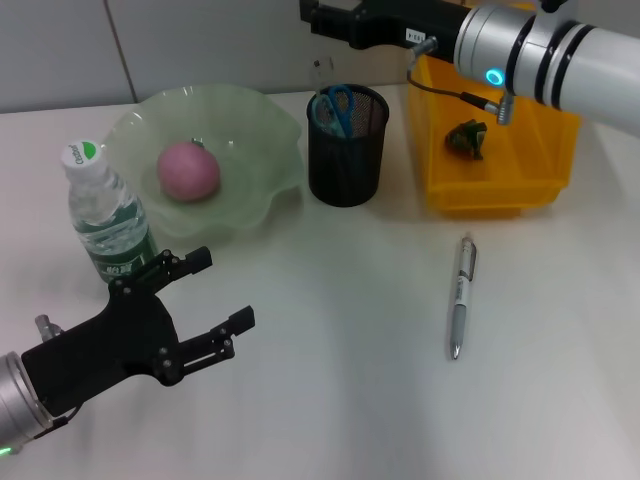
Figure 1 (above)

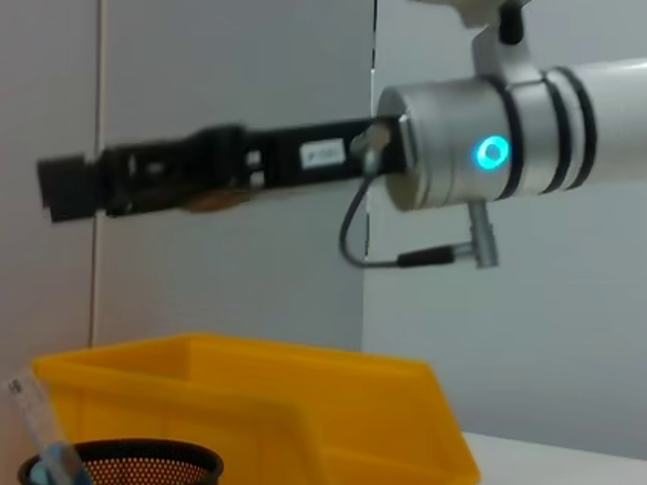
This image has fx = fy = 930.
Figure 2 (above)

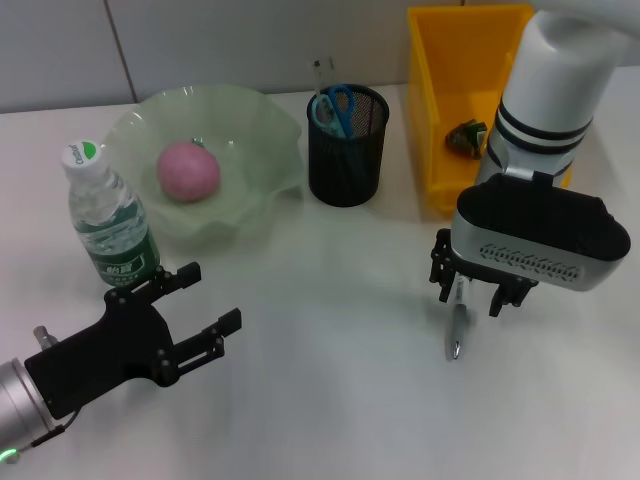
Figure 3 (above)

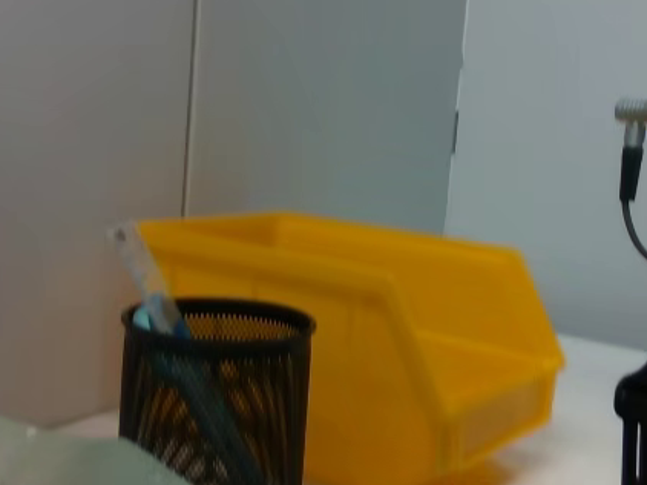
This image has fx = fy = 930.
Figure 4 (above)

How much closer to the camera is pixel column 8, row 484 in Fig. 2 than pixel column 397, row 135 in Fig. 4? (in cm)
28.8
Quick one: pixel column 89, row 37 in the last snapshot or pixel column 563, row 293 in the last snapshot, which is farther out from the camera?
pixel column 563, row 293 in the last snapshot
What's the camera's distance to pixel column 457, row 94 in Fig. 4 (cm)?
93.4
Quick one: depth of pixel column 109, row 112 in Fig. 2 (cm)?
61.1
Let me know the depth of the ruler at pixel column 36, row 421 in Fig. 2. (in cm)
38.3
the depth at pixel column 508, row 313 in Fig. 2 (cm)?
92.1
